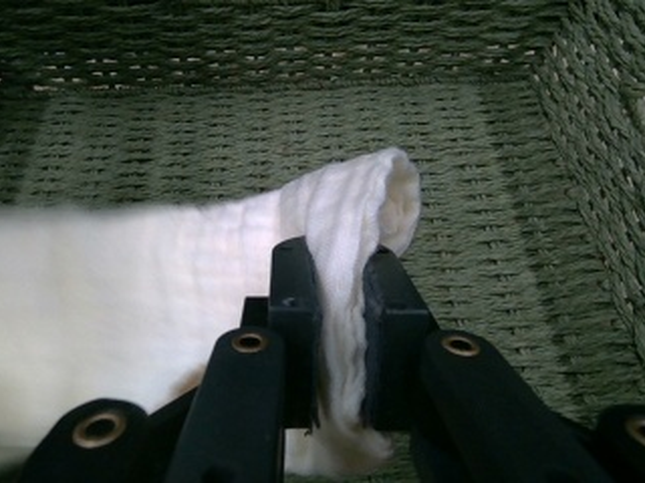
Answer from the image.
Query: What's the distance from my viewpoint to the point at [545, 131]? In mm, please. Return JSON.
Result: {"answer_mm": 293}
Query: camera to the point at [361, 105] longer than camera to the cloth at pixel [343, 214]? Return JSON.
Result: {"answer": true}
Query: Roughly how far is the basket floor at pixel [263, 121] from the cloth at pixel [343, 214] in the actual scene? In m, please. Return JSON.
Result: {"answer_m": 0.217}
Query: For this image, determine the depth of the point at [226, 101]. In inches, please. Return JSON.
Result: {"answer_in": 11.5}
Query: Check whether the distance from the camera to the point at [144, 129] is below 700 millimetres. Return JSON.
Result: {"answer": true}
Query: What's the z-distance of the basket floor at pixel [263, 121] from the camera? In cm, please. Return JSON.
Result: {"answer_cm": 28.8}
